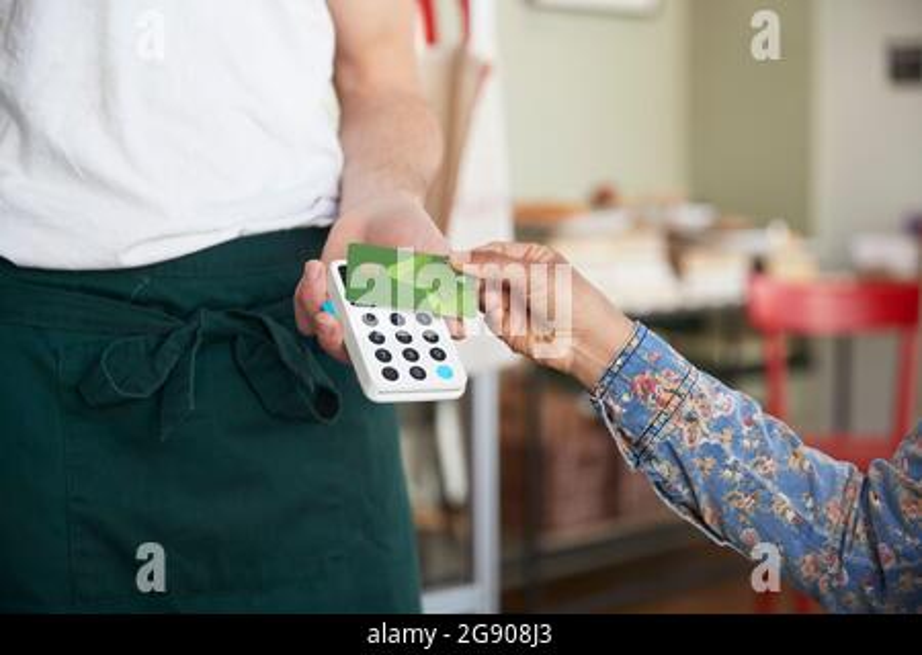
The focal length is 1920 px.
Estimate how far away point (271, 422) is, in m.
1.43
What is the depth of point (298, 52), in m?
1.41
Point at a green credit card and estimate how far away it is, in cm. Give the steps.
Position in the image: (408, 281)
Endpoints: (347, 267), (476, 297)
Apparent size = sqrt((476 - 347)^2 + (297 - 267)^2) = 132 px
Real size ≈ 8.2 cm
Depth = focal length * real size / apparent size = 1920 * 8.2 / 132 = 119.3 cm
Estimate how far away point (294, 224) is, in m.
1.43
